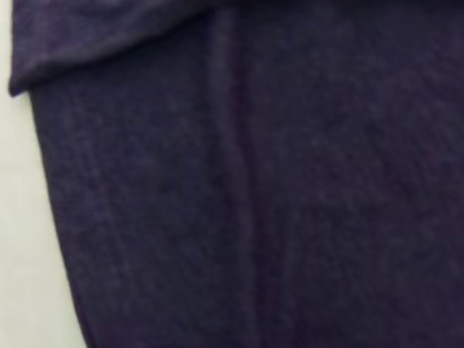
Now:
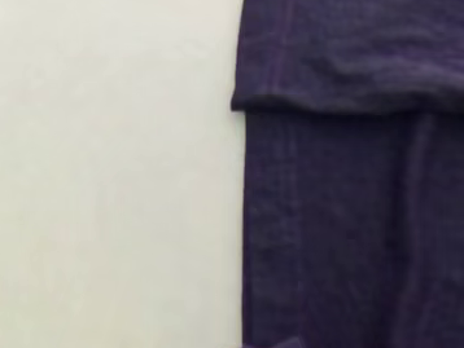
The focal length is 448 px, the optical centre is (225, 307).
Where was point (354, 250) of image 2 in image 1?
[176, 203]
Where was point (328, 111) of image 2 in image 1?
[103, 54]
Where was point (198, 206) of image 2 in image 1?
[10, 209]
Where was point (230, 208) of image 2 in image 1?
[38, 201]
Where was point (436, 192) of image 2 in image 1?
[263, 98]
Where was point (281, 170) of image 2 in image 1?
[75, 139]
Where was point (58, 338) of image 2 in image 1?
out of view
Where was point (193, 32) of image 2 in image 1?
out of view
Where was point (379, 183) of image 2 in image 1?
[185, 112]
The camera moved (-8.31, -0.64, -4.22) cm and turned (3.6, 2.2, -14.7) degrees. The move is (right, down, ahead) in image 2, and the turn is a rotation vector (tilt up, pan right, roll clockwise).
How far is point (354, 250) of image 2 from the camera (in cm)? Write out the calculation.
Match in image 1: (176, 203)
Lens distortion: too large to triangulate
Depth ~ 22.2 cm
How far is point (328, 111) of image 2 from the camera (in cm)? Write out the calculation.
Match in image 1: (103, 54)
Lens distortion: too large to triangulate
Depth ~ 21.0 cm
